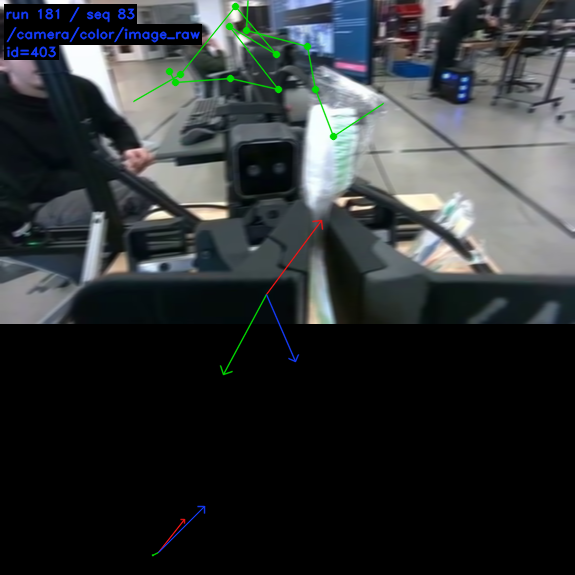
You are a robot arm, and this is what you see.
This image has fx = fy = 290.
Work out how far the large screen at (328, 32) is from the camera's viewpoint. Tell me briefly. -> That's 0.93 metres.
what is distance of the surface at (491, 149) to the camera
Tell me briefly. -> It's roughly 3.05 metres from the lens.
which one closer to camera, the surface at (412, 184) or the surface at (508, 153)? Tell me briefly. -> It's the surface at (412, 184).
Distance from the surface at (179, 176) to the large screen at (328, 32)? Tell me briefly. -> I get 2.27 metres.
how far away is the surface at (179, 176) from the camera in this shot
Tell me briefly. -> It's 2.79 metres away.
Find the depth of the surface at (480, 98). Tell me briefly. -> Roughly 4.68 metres.
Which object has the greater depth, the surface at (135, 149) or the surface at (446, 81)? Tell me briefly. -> The surface at (446, 81) is deeper.
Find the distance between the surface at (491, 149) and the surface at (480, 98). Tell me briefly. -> 2.09 metres or so.
